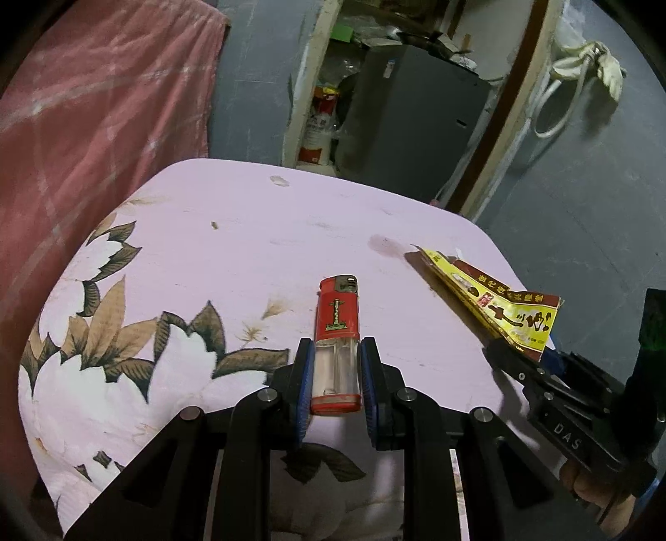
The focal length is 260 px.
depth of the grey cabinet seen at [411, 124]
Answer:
about 94.0 centimeters
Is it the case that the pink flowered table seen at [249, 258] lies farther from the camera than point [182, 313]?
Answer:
yes
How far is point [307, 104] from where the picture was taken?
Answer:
about 56.3 centimeters
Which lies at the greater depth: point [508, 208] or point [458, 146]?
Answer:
point [458, 146]
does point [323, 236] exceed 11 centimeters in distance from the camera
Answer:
yes
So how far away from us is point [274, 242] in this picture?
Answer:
about 18.8 centimeters
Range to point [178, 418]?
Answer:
about 5.8 centimeters
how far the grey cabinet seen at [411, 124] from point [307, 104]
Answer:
about 60.0 centimeters
